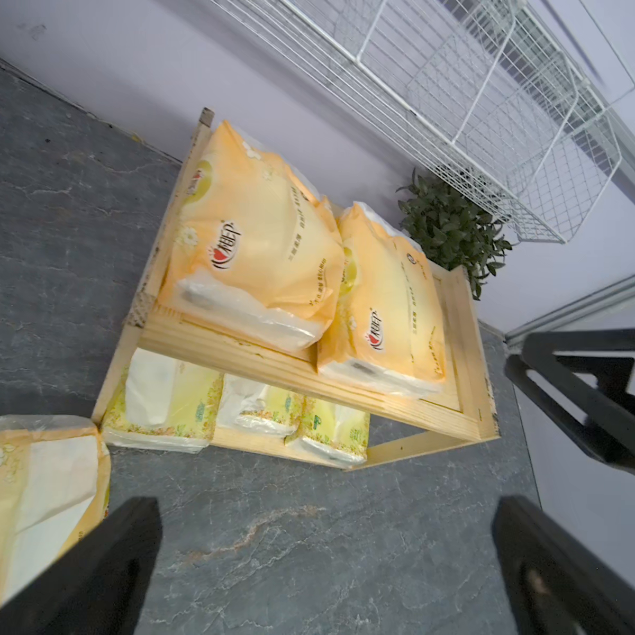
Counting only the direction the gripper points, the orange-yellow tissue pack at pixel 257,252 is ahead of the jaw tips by 139 mm.
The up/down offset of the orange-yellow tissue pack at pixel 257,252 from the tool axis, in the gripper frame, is 23 mm up.
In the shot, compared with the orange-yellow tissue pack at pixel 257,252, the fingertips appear lower.
